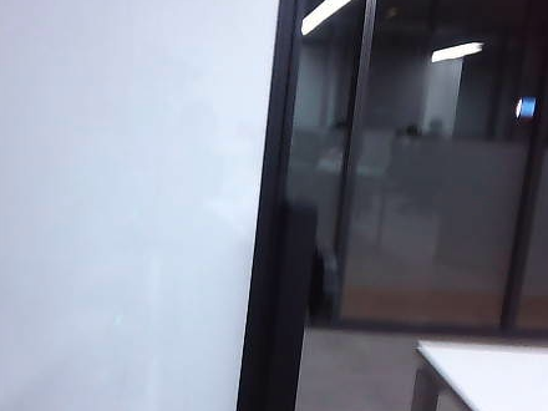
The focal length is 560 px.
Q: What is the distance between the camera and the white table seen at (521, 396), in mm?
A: It's 1056 mm away.
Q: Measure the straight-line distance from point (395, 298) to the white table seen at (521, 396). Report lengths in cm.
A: Just about 219.9 cm.
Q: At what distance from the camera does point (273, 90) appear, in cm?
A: Estimated at 35.6 cm.
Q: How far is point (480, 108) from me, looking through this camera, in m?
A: The depth is 3.112 m.
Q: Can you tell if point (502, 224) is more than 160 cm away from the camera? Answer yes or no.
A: yes
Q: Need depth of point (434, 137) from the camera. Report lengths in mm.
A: It's about 3110 mm away.
